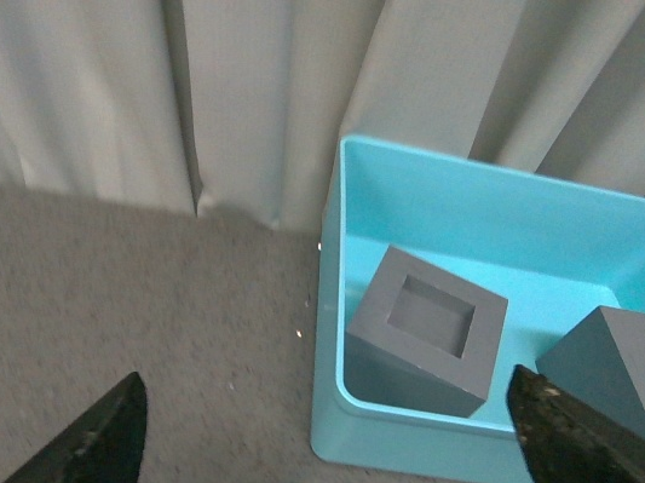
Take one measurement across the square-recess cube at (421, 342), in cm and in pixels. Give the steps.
Physical span ≈ 8.9 cm
Edges: (356, 313), (492, 375)
Span in pixels = √((492 − 356)² + (375 − 313)²) = 149 px
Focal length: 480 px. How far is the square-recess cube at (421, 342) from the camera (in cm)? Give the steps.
Depth = focal length × physical span / span in pixels = 480 × 8.9 / 149 = 28.7 cm
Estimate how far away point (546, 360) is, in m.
0.394
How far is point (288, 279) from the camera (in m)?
0.426
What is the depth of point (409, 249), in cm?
46.8
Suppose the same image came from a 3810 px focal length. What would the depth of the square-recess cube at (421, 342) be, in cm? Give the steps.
Depth = focal length × physical span / span in pixels = 3810 × 8.9 / 149 = 227.6 cm
